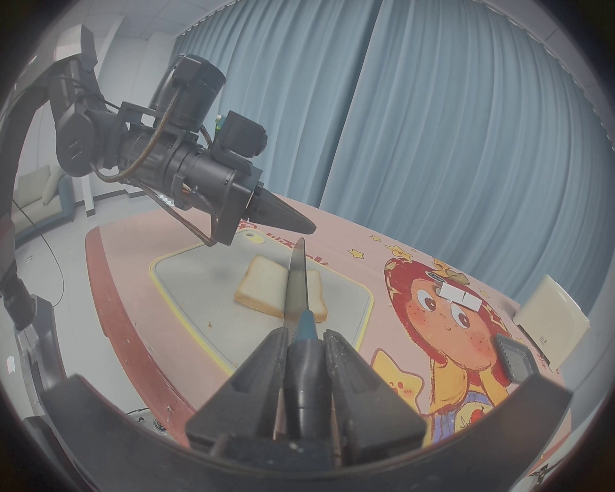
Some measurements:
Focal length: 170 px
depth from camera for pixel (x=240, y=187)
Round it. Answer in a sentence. Pixel (x=240, y=187) appears at a camera distance of 5 in.
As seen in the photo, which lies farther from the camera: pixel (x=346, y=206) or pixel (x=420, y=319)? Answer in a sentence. In this photo, of pixel (x=346, y=206) and pixel (x=420, y=319), the more distant one is pixel (x=346, y=206).
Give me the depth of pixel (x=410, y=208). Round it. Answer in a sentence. From the lens, pixel (x=410, y=208) is about 35 in away.
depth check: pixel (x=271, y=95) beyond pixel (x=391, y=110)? Yep
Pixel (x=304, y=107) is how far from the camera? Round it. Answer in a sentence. The range from the camera to pixel (x=304, y=107) is 35 in.
